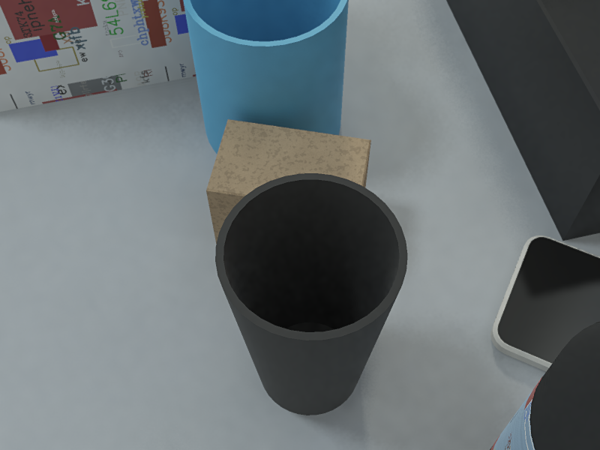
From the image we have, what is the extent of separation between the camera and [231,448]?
35.7cm

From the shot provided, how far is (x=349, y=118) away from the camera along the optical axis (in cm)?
46.0

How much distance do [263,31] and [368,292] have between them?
189mm

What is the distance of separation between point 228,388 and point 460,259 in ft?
0.454

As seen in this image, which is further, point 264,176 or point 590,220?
point 590,220

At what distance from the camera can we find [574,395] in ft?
0.708

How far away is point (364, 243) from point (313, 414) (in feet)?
0.316

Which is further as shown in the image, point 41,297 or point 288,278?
point 41,297

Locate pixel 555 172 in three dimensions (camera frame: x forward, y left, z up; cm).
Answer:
(40.7, -13.4, 2.7)

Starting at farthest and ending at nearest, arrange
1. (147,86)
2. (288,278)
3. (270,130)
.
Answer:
1. (147,86)
2. (270,130)
3. (288,278)

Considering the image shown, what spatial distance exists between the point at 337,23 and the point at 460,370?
6.96 inches

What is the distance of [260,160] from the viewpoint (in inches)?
14.87

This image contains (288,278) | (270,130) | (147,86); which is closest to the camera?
(288,278)

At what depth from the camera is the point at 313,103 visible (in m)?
0.396

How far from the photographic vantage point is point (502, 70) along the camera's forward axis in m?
0.446

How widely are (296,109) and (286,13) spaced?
7.4cm

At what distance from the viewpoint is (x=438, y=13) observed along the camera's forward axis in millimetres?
506

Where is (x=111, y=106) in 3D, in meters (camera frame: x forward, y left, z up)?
(0.465, 0.113, 0.071)

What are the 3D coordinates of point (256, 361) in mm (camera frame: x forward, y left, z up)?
(322, 18, -57)

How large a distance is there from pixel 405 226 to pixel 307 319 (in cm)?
7.9

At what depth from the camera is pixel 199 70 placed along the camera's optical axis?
0.394 metres

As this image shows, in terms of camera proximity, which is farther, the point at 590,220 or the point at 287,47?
the point at 590,220

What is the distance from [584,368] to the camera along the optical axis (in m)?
0.215
